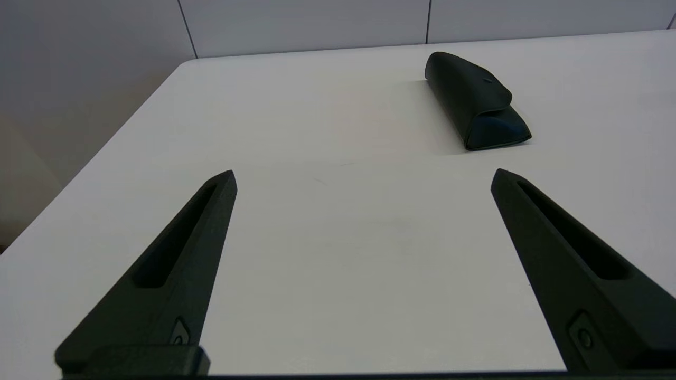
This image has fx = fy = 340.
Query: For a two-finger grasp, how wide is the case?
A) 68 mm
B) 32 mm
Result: A) 68 mm
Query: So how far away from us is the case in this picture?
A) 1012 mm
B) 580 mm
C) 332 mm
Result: C) 332 mm
